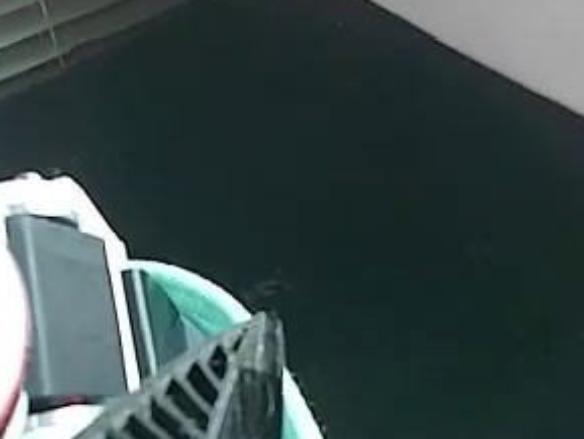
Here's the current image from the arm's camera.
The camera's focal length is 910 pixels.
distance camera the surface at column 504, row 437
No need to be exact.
0.57 metres
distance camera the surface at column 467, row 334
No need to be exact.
0.63 metres
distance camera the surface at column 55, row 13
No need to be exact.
0.88 metres
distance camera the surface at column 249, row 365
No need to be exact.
0.13 metres
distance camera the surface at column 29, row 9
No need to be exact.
0.86 metres
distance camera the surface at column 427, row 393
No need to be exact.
0.61 metres
